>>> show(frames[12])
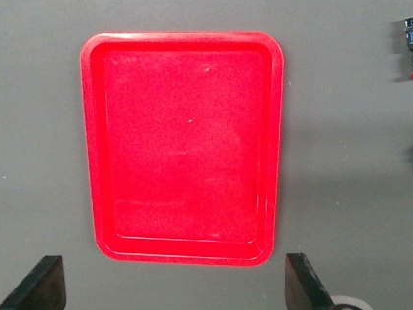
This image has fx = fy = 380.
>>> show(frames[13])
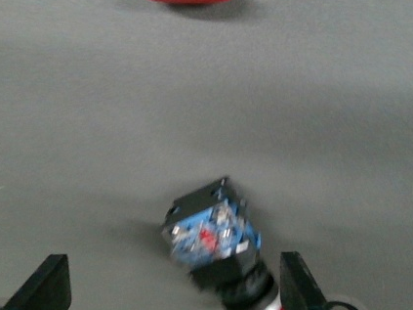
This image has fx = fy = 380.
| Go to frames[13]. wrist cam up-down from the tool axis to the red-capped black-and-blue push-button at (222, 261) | 0.008 m up |
